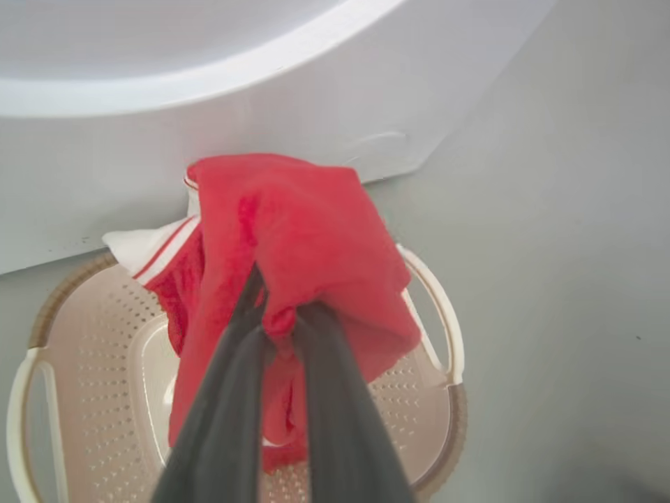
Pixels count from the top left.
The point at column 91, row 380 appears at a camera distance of 281 mm.
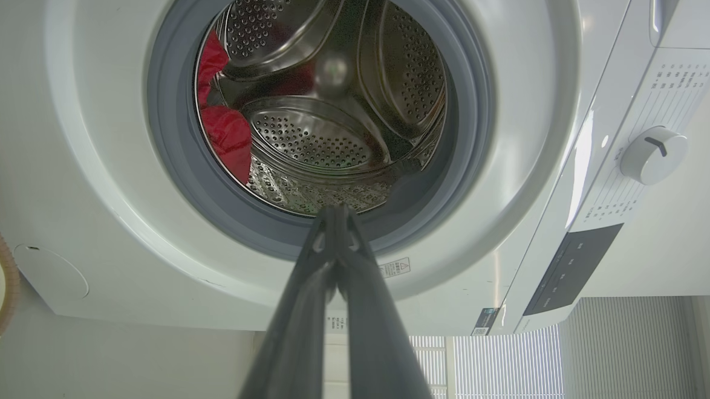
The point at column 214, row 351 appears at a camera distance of 1095 mm.
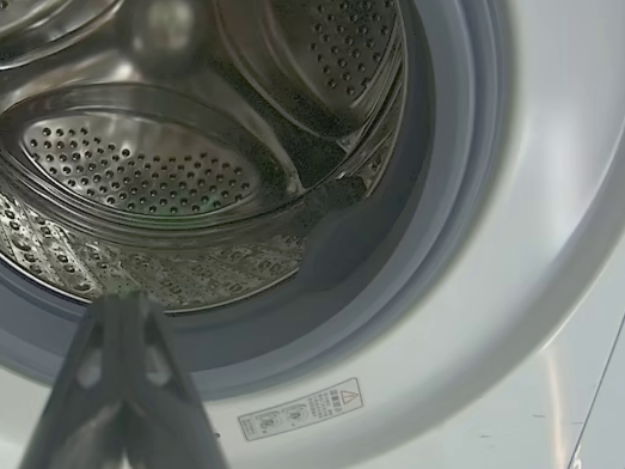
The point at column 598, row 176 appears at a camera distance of 341 mm.
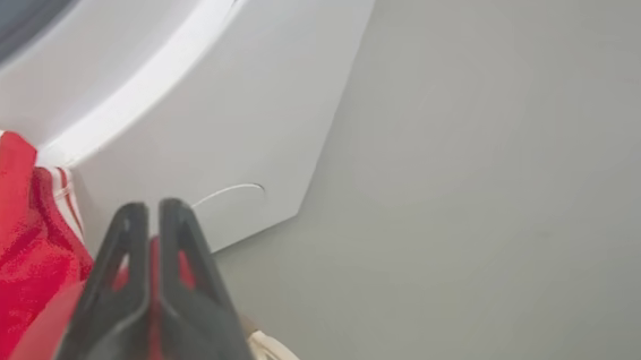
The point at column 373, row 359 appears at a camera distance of 557 mm.
